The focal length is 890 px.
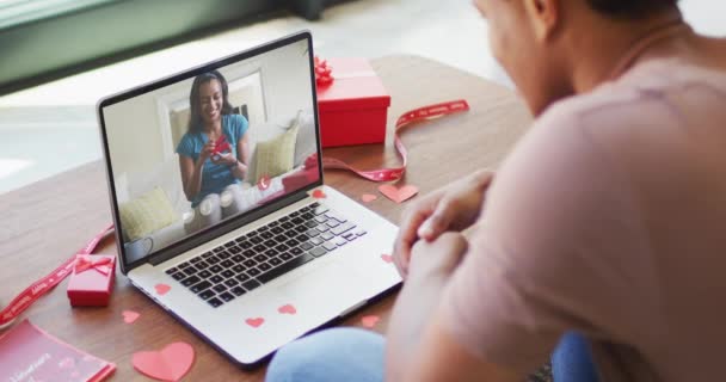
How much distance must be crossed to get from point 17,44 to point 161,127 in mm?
2006

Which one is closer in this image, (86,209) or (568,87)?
(568,87)

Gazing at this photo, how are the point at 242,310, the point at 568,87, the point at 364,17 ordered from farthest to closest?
the point at 364,17 > the point at 242,310 > the point at 568,87

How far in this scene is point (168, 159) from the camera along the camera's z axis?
1.21 m

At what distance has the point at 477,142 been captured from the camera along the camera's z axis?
155cm

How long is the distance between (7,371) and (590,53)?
754mm

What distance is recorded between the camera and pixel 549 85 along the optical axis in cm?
82

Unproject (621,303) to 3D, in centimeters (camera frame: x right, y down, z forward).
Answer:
(20, 9, 70)

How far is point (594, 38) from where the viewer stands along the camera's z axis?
76 centimetres

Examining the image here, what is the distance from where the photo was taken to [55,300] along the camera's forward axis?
1172 mm

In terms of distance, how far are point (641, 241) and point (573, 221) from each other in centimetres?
6

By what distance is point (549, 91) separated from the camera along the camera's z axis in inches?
32.4

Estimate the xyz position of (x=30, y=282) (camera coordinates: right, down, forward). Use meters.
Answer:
(-0.45, 0.12, 1.20)

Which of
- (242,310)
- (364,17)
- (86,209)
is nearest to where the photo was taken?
(242,310)

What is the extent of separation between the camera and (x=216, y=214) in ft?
4.18

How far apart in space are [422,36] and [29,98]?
4.91ft

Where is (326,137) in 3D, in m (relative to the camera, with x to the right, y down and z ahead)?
(-0.06, -0.09, 1.53)

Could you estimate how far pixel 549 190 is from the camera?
0.67 meters

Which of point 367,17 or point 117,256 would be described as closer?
point 117,256

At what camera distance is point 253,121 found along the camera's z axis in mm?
1295

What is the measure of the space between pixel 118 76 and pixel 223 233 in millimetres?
1976

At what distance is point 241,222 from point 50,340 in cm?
32
